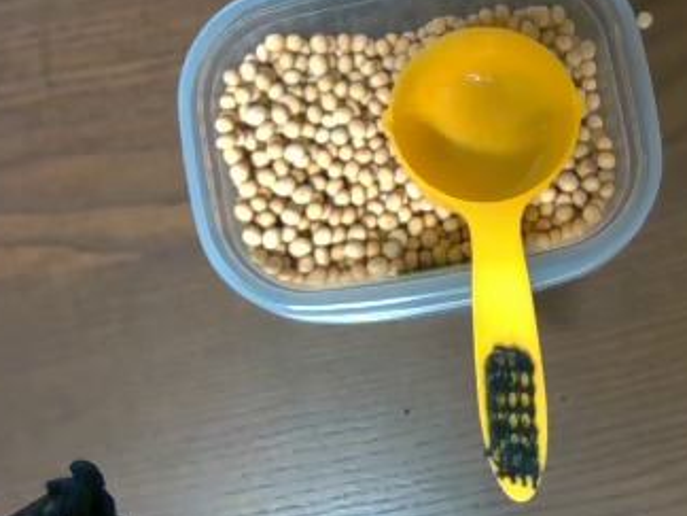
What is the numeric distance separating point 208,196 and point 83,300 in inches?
4.58

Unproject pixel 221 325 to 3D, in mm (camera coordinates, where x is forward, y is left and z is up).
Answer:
(317, 53, -30)

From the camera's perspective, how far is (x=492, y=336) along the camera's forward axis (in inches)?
8.61

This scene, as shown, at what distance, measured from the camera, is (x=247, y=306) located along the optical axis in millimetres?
315

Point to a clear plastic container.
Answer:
(208, 202)

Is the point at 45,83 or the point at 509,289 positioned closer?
the point at 509,289

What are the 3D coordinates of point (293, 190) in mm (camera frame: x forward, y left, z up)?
(255, 17, 25)

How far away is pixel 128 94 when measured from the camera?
0.328m

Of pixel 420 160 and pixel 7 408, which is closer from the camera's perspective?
pixel 420 160

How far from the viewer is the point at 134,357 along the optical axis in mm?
323

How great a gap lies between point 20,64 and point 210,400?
177 mm

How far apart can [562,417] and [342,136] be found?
15.2 cm

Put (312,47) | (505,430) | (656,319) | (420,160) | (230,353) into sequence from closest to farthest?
(505,430), (420,160), (312,47), (656,319), (230,353)

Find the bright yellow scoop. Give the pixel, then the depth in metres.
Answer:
(484, 107), 0.244 metres

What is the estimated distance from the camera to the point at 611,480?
0.286 metres

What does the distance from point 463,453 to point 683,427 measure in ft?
0.318

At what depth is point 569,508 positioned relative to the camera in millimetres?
288

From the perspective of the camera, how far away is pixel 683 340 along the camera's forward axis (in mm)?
283

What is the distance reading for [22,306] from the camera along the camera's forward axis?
13.06 inches
